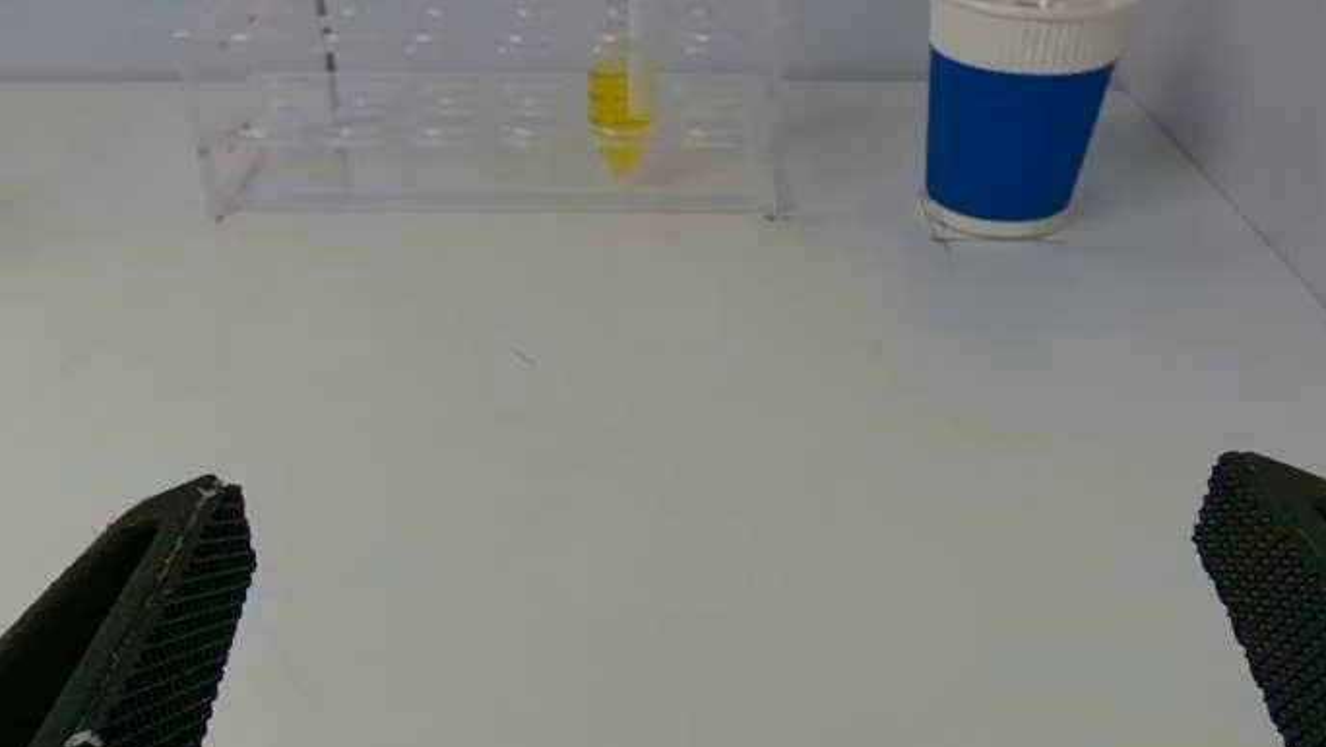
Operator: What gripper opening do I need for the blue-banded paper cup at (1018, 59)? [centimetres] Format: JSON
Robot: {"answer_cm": 6.3}
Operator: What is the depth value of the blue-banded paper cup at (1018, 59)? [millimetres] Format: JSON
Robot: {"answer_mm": 453}
